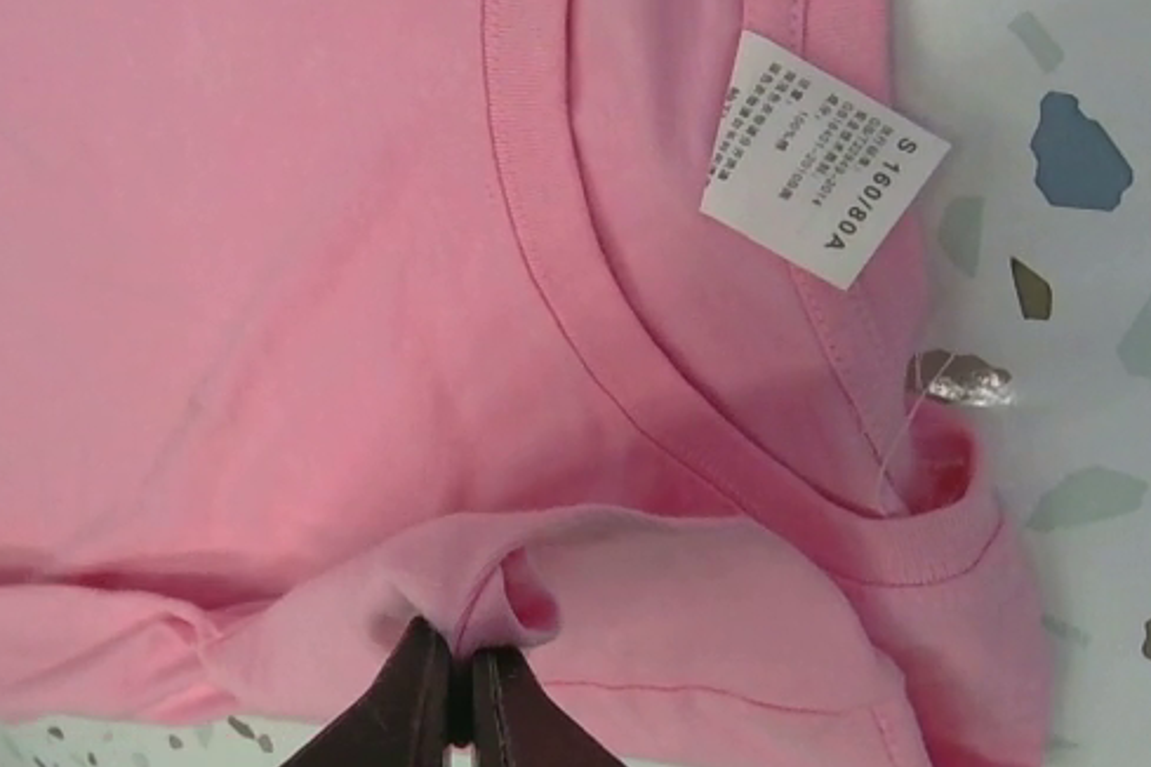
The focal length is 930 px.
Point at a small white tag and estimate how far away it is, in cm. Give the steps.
Pixel: (815, 172)
Edge pixels: (723, 119), (897, 217)
Span in pixels = √((897 − 723)² + (217 − 119)²) = 200 px
Real span ≈ 3.8 cm
Depth = focal length × real span / span in pixels = 930 × 3.8 / 200 = 17.7 cm
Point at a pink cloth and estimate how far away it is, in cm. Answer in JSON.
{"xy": [194, 314], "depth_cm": 27.5}
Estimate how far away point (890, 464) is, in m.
0.191
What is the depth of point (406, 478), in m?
0.260
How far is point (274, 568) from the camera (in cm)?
30.9
